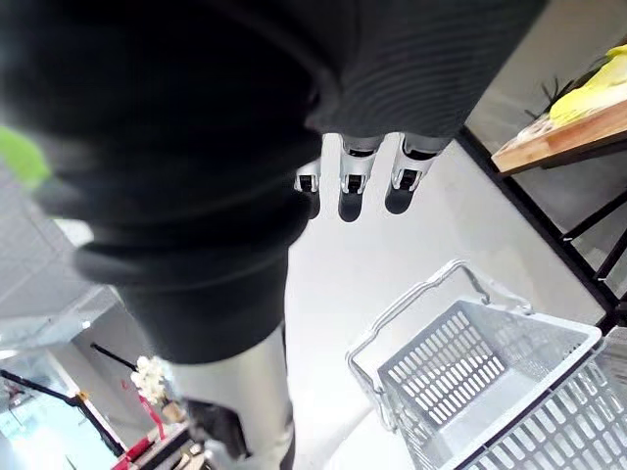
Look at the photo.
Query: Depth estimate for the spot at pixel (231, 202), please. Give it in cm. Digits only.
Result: 6.2
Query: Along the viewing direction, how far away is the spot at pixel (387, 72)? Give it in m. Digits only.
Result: 0.067
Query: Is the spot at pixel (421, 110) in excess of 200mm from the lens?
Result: no
